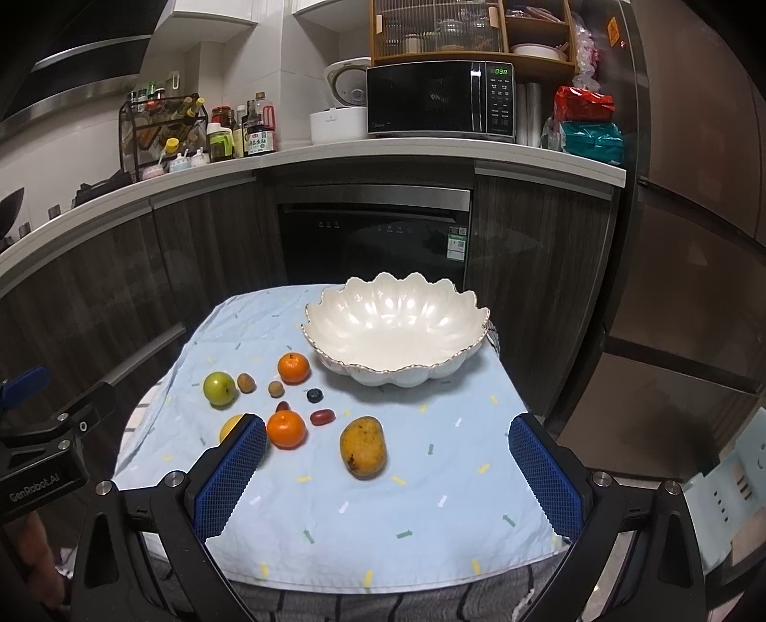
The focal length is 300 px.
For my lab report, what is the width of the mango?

About 1.9 inches.

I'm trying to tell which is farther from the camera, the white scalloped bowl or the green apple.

The white scalloped bowl.

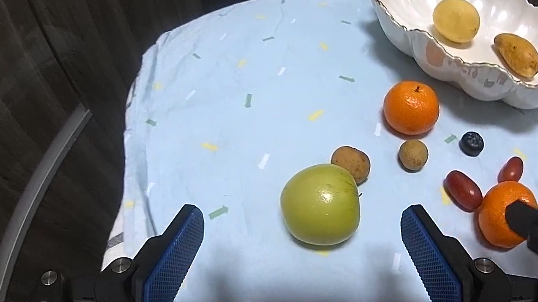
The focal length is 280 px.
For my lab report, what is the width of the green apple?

About 1.7 inches.

